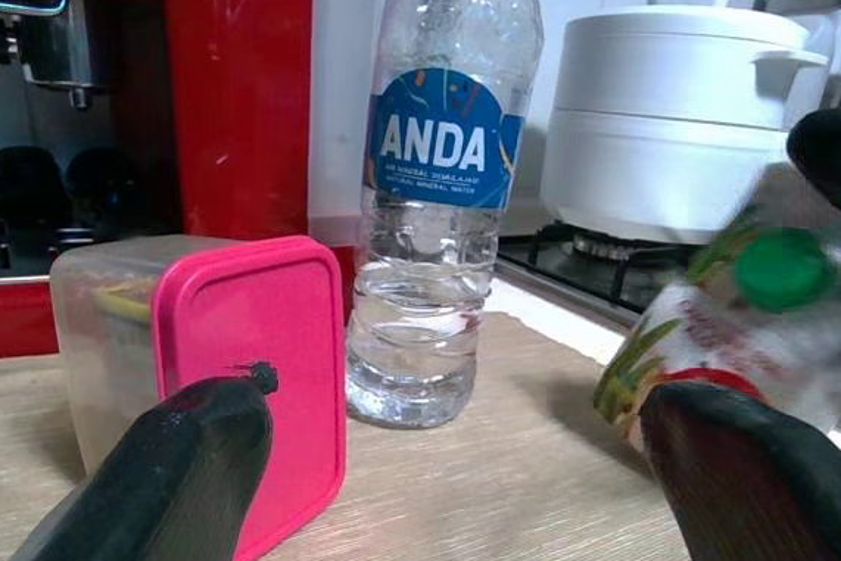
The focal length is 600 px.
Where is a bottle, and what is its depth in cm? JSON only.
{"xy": [458, 50], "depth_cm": 20.0}
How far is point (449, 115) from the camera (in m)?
0.205
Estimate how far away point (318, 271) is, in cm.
17.5
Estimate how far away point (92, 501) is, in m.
0.061
